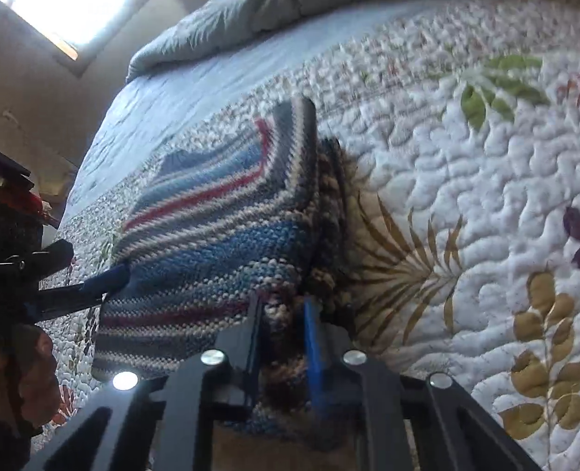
- Work out how far the surface at 451,146 is from the camera's viewpoint. Answer in cm.
- The surface at 451,146 lies at roughly 18.3 centimetres from the camera.
- Tell me if the surface at 476,118 is farther away than the surface at 426,48. True or false?
- False.
- Estimate the real-world distance between the surface at 107,348 and the surface at 522,308. Answer in cm.
- The vector from the surface at 107,348 to the surface at 522,308 has a length of 30.7 centimetres.
